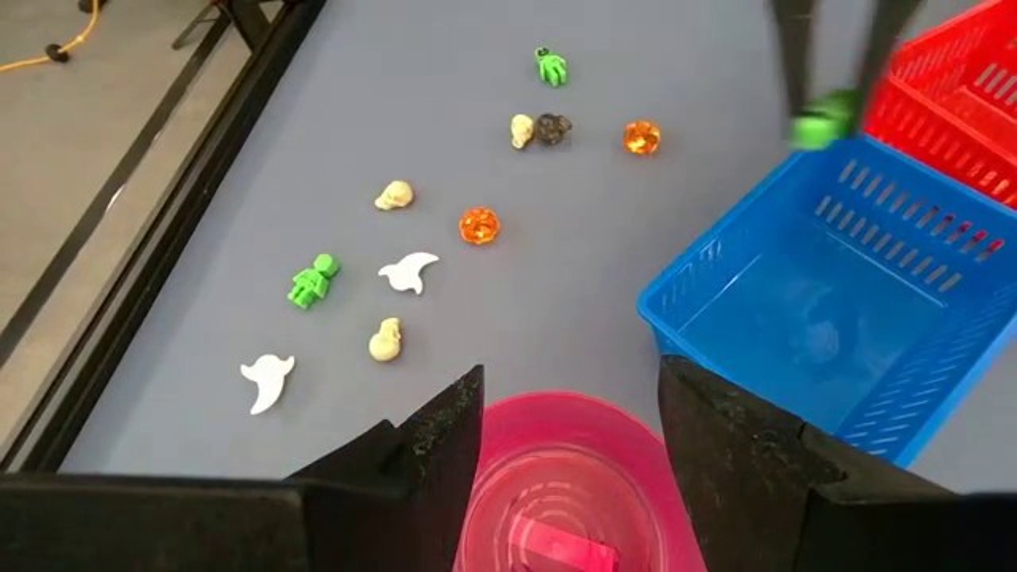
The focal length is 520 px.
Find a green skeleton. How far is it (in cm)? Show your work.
Pixel: (312, 278)
Edge pixels: (293, 303), (335, 261)
Size in the image = √((335 − 293)² + (303 − 261)²) = 59 px
Real size ≈ 3.4 cm
Depth = focal length × real size ÷ size in the image = 520 × 3.4 ÷ 59 = 30.0 cm
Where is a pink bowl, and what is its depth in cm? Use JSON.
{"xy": [577, 509], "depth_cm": 23.6}
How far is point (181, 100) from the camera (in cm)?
177.7
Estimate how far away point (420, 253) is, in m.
0.311
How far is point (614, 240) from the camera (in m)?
0.307
